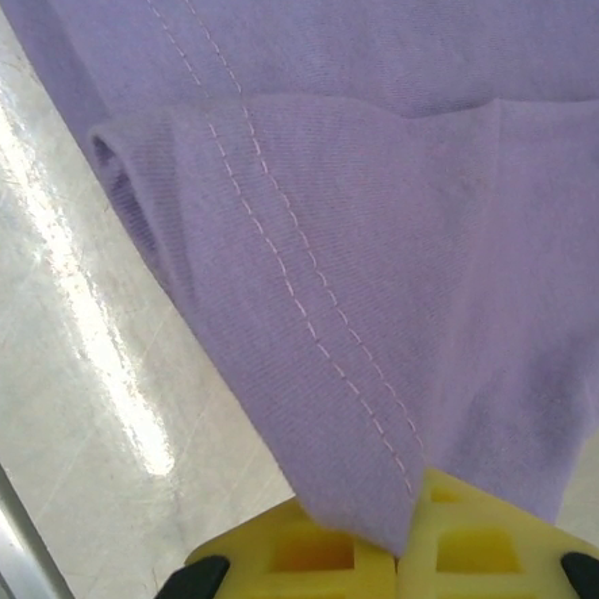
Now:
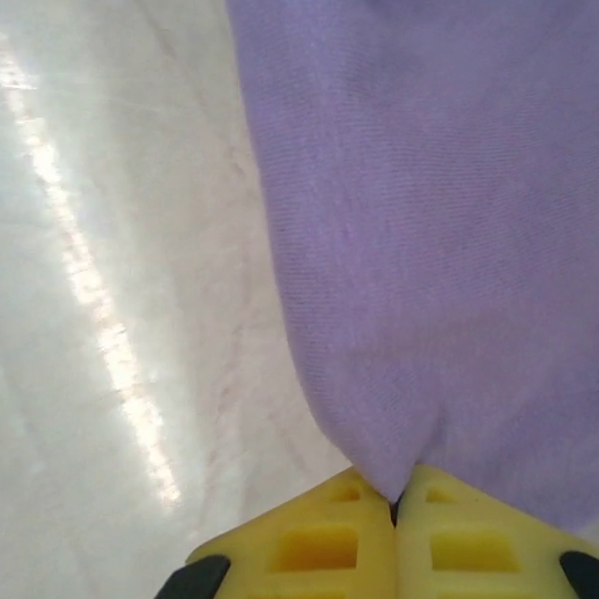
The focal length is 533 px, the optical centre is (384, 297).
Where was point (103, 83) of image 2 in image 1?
out of view
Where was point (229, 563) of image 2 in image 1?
on the gripper
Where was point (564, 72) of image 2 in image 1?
out of view
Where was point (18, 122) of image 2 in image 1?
out of view
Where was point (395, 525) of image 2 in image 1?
on the gripper
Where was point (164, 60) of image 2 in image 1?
out of view
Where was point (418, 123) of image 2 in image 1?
out of view
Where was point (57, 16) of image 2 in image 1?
out of view
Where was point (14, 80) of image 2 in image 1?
out of view
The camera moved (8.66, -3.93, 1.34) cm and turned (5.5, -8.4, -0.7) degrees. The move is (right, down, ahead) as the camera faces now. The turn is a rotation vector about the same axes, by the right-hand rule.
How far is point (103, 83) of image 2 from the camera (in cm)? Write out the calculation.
Match in image 1: out of view, so can't triangulate
Estimated depth: about 13.3 cm
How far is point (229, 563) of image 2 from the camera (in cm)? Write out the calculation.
Match in image 1: it moves with the camera, so can't triangulate
Estimated depth: about 6.3 cm
